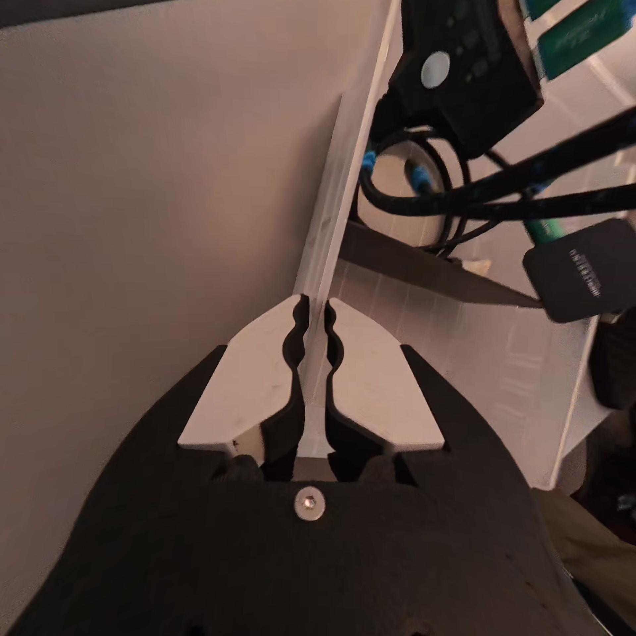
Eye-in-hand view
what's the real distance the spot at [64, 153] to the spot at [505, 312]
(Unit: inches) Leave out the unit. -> 14.4
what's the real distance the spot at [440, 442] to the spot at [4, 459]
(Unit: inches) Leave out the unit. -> 10.1
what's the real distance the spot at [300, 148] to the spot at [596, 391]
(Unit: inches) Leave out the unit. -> 19.6
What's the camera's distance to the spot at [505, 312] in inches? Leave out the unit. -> 10.2
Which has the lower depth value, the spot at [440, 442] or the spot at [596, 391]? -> spot at [440, 442]
